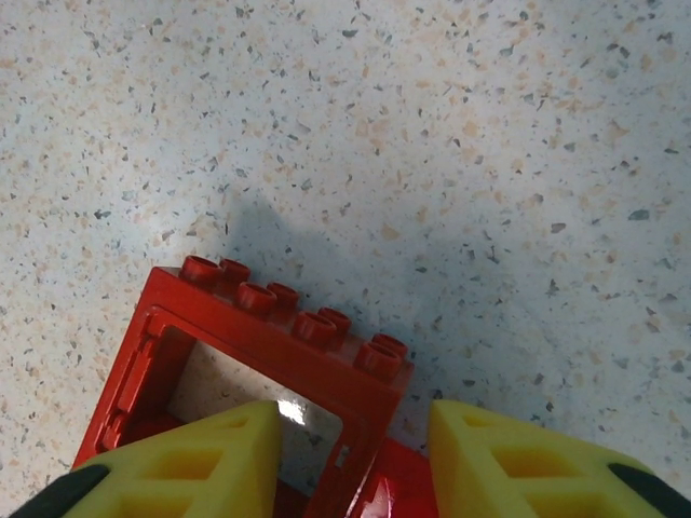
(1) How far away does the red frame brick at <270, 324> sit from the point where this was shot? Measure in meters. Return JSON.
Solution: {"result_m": 0.092}
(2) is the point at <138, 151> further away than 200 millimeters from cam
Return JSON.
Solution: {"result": false}
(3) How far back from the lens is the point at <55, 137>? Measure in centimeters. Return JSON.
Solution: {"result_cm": 14.4}
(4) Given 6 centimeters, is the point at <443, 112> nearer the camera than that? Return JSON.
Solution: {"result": false}
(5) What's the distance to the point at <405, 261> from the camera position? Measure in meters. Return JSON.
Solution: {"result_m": 0.115}
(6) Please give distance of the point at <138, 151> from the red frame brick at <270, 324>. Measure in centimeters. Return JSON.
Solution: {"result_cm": 8.4}
